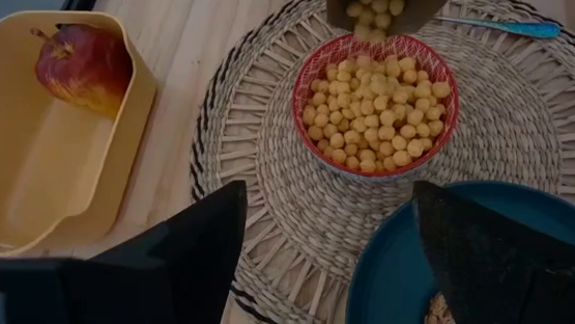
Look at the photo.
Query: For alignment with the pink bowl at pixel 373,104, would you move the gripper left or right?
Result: right
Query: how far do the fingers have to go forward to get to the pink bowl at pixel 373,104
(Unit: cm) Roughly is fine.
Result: roughly 14 cm
